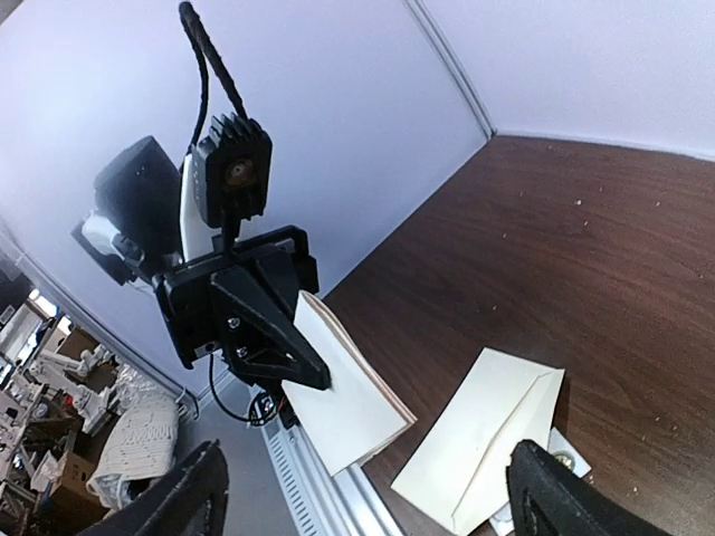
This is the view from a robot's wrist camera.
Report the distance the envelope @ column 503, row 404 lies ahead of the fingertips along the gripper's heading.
24.5 cm
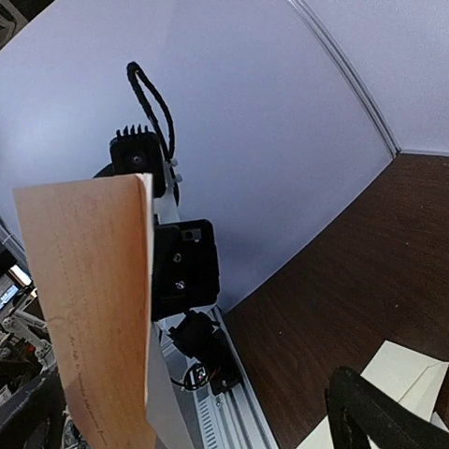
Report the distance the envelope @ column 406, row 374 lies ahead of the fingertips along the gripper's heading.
16.3 cm
